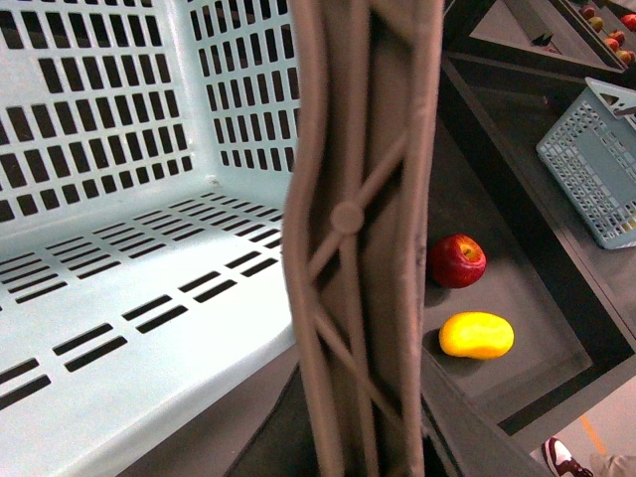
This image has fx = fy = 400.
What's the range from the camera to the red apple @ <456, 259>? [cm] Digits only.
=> 56.6
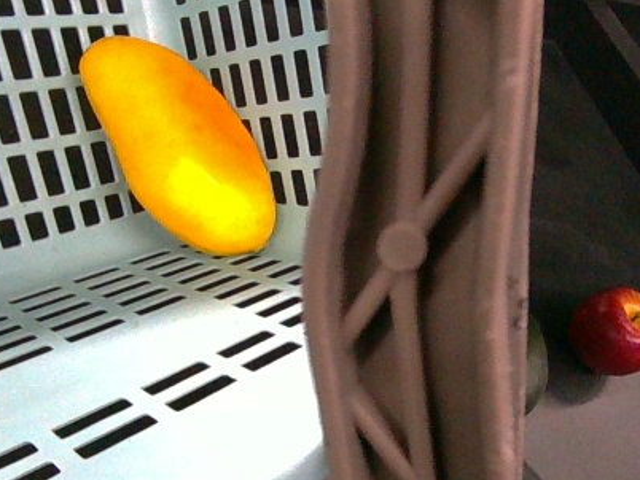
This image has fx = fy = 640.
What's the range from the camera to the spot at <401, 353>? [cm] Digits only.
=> 6.3
